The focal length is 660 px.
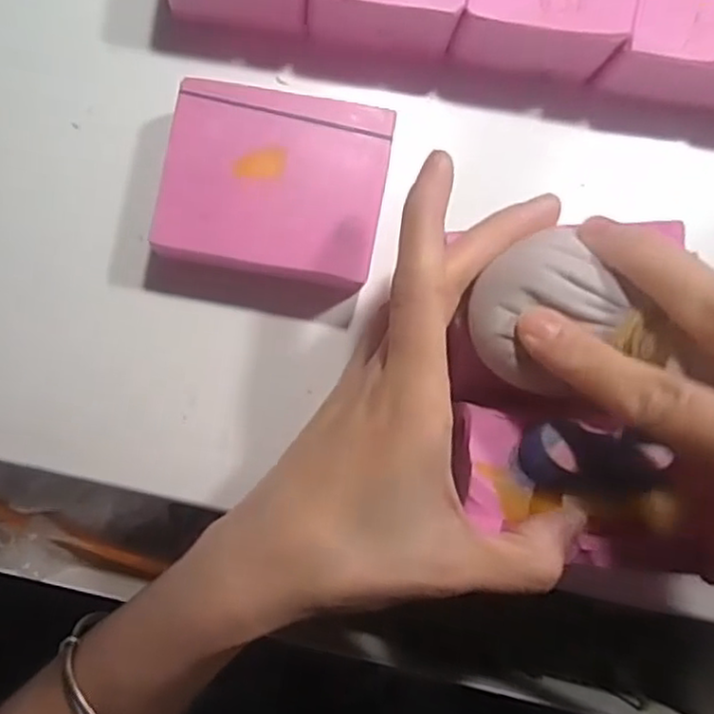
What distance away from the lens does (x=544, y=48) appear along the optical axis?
0.266 metres

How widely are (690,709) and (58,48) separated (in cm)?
40.6

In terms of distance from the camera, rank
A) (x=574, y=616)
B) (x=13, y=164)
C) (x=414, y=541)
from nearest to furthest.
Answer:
(x=414, y=541) < (x=13, y=164) < (x=574, y=616)

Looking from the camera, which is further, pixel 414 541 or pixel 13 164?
pixel 13 164

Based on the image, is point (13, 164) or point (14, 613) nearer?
point (13, 164)

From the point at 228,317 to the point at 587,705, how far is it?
0.243 m

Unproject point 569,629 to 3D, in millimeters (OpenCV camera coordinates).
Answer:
(98, 135, 350)

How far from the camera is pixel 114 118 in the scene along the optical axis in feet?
0.864

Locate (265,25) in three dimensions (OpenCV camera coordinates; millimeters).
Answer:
(-39, -128, 256)

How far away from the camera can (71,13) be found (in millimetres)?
268

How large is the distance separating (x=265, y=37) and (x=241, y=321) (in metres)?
0.113

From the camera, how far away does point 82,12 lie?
269 millimetres

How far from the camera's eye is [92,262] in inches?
10.23

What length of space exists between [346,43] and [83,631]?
0.254 meters

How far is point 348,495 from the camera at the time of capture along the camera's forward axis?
19.7cm

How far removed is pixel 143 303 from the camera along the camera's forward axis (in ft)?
0.855

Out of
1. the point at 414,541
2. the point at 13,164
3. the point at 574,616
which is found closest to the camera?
the point at 414,541

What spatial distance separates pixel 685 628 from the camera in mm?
339

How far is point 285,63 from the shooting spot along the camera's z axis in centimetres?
27.2

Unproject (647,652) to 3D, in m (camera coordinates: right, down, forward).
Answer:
(0.130, 0.141, 0.341)

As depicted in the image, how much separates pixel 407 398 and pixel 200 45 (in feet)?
0.569

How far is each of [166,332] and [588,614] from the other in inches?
9.84

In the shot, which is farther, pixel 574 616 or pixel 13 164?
pixel 574 616
